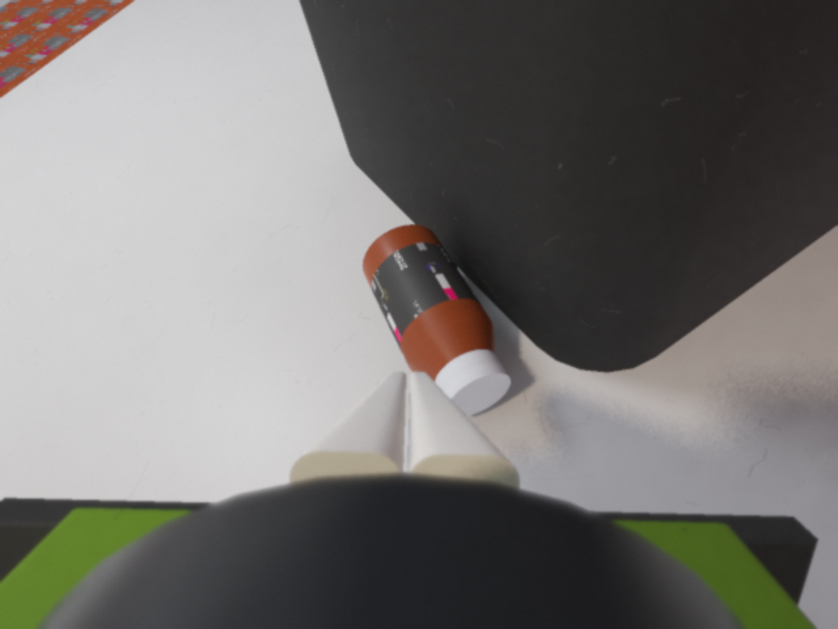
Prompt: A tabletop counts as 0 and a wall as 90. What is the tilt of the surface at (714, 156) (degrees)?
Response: Approx. 90°

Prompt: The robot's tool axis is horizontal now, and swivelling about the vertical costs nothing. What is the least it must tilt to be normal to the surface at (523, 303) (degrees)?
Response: Approx. 0°

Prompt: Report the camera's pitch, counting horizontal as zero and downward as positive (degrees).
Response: Approx. 53°

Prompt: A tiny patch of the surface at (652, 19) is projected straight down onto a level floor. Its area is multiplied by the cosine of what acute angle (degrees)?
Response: Approx. 90°

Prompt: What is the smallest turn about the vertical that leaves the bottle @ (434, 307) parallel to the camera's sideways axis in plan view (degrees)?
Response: Approx. 67°

